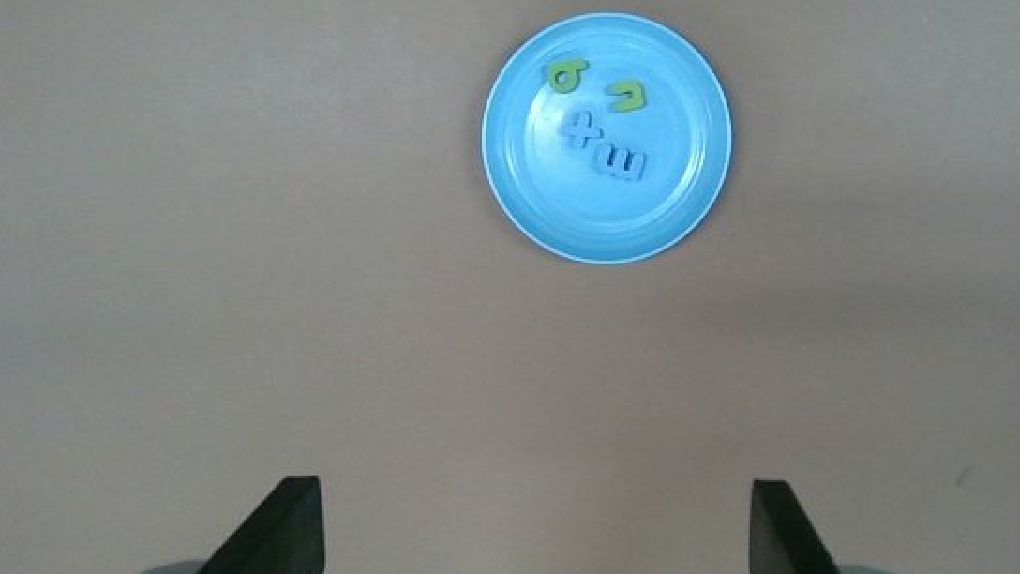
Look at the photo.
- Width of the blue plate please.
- around 19.8 cm
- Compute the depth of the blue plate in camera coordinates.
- around 59.6 cm
